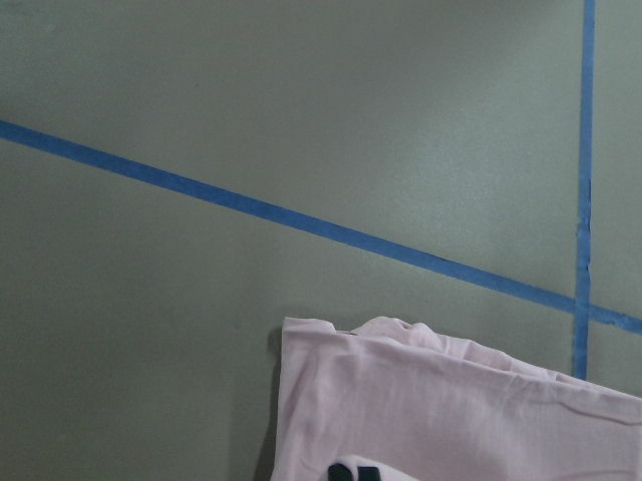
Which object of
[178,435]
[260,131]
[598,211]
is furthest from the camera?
[598,211]

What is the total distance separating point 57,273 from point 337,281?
0.146m

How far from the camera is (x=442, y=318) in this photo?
26.8cm

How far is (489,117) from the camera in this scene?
32.2 centimetres

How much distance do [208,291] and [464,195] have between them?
169 mm

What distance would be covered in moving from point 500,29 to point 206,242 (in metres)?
0.271

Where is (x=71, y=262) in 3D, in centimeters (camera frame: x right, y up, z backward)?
(-12.8, -1.0, -24.0)

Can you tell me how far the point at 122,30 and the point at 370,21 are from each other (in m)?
0.165

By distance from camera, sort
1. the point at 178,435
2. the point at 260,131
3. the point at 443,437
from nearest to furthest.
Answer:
1. the point at 178,435
2. the point at 443,437
3. the point at 260,131

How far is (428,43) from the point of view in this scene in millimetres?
332

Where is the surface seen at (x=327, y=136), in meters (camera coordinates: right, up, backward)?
(0.004, 0.067, -0.292)

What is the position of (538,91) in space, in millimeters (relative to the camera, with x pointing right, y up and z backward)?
(157, 110, -339)

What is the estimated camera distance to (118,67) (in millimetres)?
280

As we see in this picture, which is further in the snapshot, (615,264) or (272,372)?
(615,264)

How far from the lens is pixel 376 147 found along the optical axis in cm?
29.6

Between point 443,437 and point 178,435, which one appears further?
point 443,437

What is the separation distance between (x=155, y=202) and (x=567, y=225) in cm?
25.7

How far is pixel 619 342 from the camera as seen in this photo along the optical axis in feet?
0.937

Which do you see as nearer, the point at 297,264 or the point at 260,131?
the point at 297,264

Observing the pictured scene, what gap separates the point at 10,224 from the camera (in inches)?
9.45

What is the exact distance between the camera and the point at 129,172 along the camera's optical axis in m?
0.260

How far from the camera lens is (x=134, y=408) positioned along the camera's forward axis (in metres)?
0.223

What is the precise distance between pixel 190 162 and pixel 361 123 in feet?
0.362
